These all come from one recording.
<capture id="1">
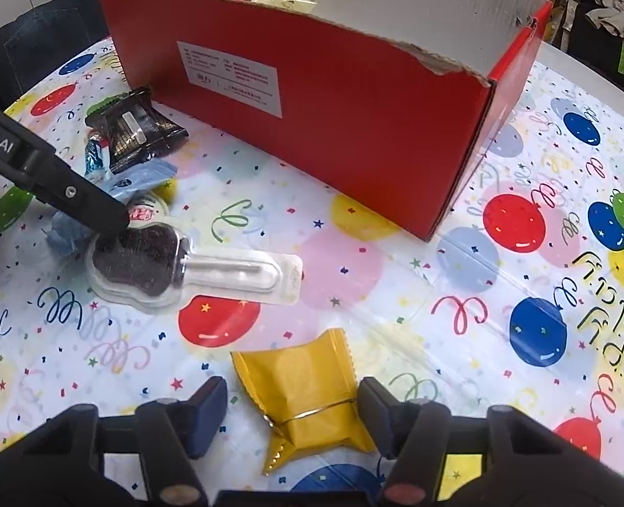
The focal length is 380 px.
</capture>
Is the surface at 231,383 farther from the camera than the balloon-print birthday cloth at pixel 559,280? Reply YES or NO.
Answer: NO.
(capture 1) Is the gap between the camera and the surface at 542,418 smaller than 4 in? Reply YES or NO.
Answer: NO.
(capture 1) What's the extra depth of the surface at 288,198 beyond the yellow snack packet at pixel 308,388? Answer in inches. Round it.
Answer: Approximately 3 in.
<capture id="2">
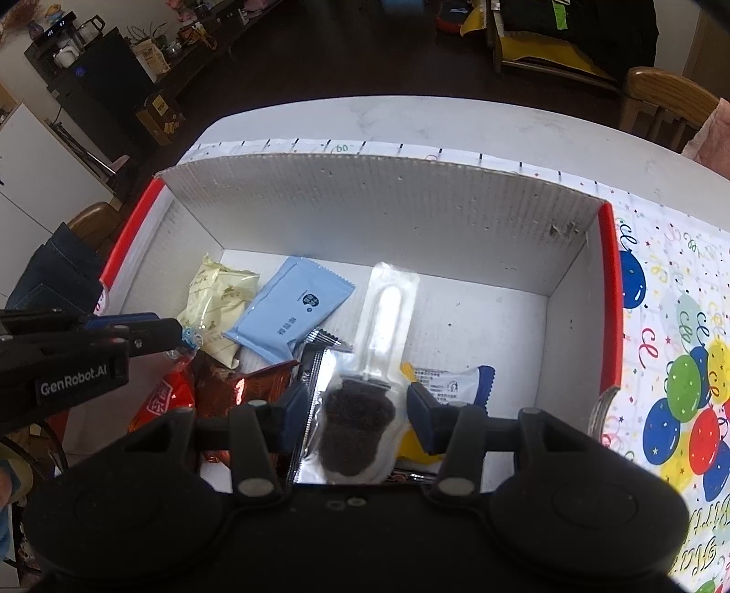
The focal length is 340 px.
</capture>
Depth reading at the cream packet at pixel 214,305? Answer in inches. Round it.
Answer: Depth: 9 in.
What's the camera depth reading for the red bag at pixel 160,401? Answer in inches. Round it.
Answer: About 7 in from the camera.
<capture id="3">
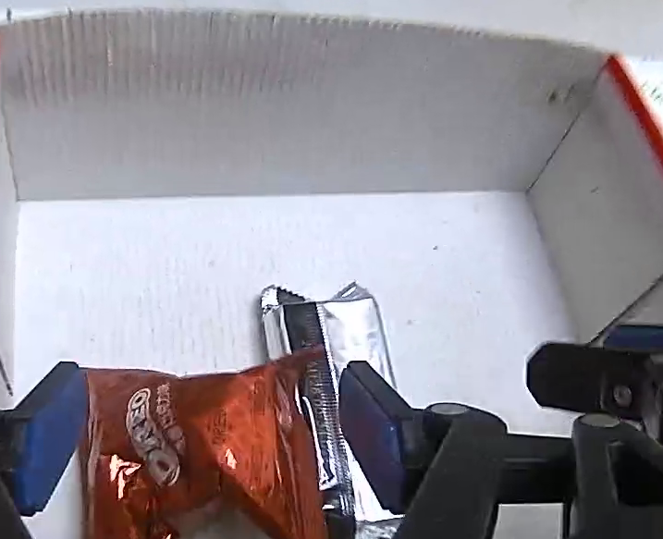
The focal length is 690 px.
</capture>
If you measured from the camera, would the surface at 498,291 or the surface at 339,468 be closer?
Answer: That would be the surface at 339,468.
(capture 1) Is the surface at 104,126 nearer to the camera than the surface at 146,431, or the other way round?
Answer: The surface at 146,431 is closer to the camera.
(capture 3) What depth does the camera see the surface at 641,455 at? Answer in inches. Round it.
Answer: Its depth is about 4 in.
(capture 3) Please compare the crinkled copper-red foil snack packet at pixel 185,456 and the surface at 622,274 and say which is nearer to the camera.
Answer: Going with the crinkled copper-red foil snack packet at pixel 185,456.
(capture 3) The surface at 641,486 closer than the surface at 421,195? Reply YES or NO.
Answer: YES.
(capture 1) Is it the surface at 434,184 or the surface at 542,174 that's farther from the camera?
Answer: The surface at 542,174, I'd say.
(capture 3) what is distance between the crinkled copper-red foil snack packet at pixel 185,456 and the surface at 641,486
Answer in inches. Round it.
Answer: Looks like 6 in.
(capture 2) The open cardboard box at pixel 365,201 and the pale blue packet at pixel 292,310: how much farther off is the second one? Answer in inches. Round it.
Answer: 2 in farther.
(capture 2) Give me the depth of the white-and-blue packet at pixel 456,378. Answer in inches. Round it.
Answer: Its depth is about 8 in.
